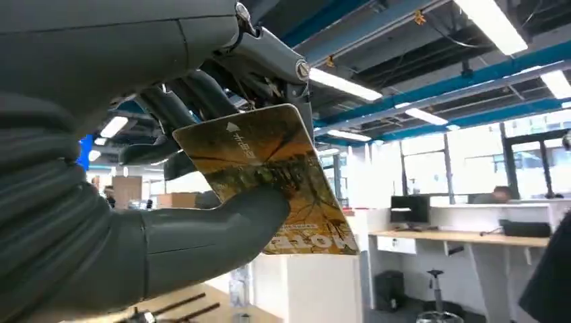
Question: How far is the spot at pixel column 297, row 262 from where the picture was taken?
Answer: The depth is 543 millimeters.

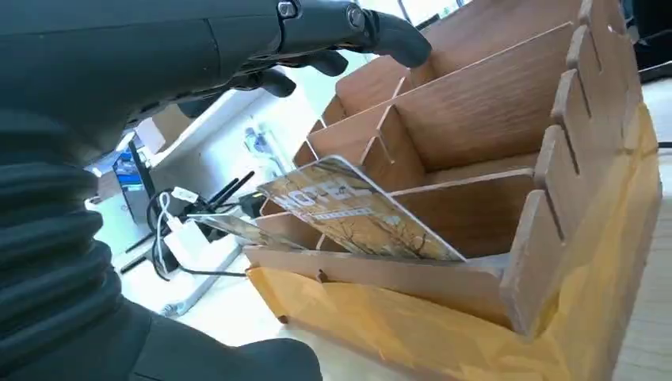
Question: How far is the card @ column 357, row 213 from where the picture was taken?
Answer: The depth is 100 millimeters.

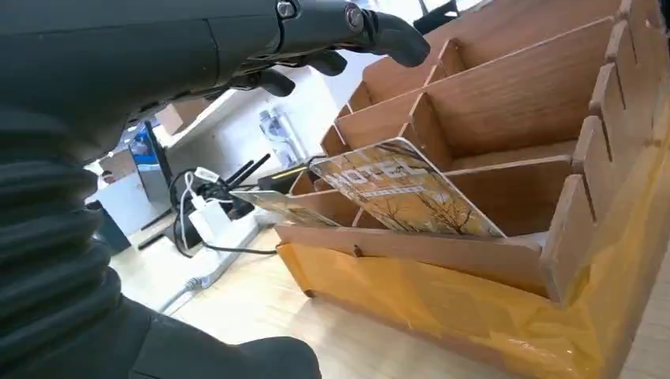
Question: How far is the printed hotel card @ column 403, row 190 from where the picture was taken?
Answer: The depth is 111 millimeters.

